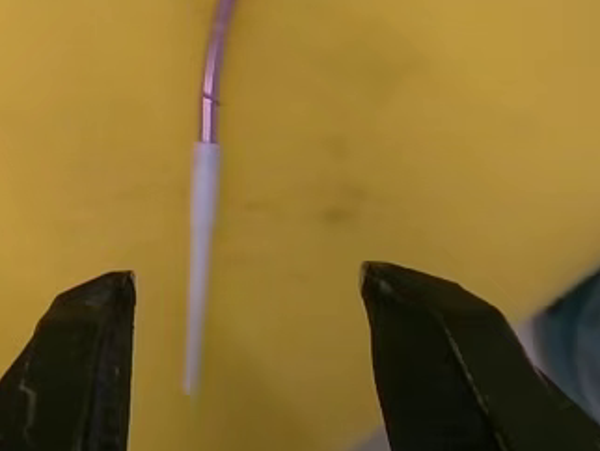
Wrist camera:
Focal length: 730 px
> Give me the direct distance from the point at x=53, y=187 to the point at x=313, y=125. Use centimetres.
5.1 centimetres
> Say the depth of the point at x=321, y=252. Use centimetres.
14.2 centimetres
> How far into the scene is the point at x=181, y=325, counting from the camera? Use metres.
0.136 metres
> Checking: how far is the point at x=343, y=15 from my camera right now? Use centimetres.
14.2 centimetres
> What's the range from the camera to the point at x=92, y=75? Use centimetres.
13.2 centimetres
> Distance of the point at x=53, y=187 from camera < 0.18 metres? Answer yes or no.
yes
